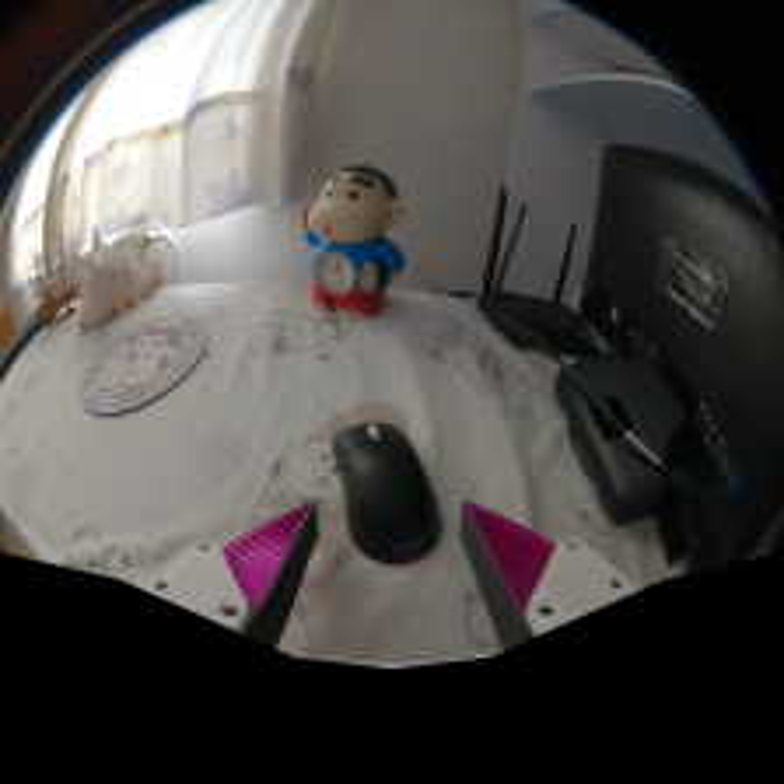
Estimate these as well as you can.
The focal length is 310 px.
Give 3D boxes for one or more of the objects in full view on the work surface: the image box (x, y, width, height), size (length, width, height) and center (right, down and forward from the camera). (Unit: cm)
- black computer mouse: [332, 424, 109, 140], [11.4, 6.3, 3.2], [-0.6, 7.3, 22.2] cm

